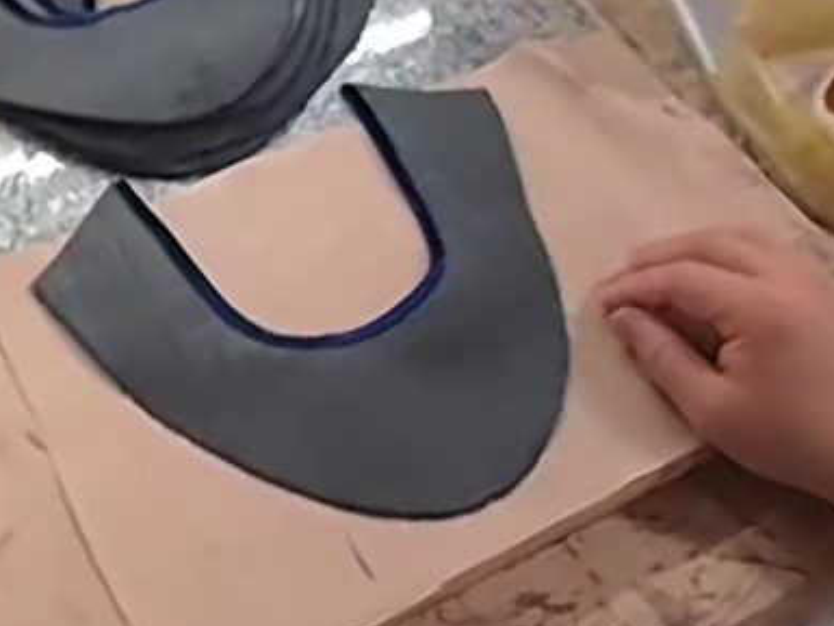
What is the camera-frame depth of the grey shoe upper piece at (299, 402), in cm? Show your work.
Opposite edges: (35, 299), (563, 299)
True size across the view ≈ 22.5 cm
Size in pixels = 563 - 35 = 528 px
Focal length ≈ 1320 px
Depth = focal length * true size / size in pixels = 1320 * 22.5 / 528 = 56.2 cm
